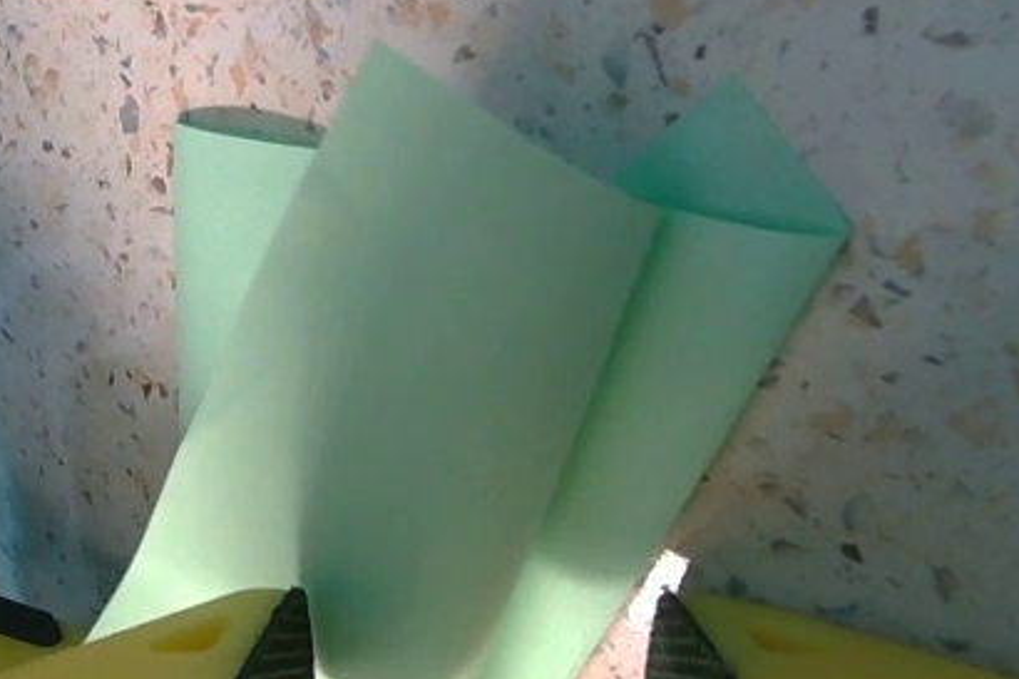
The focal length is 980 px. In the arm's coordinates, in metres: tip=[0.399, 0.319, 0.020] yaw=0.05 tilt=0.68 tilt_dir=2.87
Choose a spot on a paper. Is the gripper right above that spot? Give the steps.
Paper: at (470, 359)
Where the gripper would land: (512, 615)
Error right in the picture ≈ -0.001 m
Error up in the picture ≈ 0.028 m
Picture right, in the arm's axes = (cos(yaw), sin(yaw)) = (cos(0.05), sin(0.05)) = (0.999, 0.050)
Picture up, in the arm's axes = (-sin(yaw), cos(yaw)) = (-0.050, 0.999)
Move = error right · picture right + error up · picture up = -0.001 · (0.999, 0.050) + 0.028 · (-0.050, 0.999) = (-0.002, 0.028) m
New position = tip + move = (0.399, 0.319) + (-0.002, 0.028) = (0.397, 0.347) m
Length of the move = √((-0.002)² + 0.028²) = 0.028 m
Lined up (within 0.02 m)? 0.028 ≥ 0.02, so no
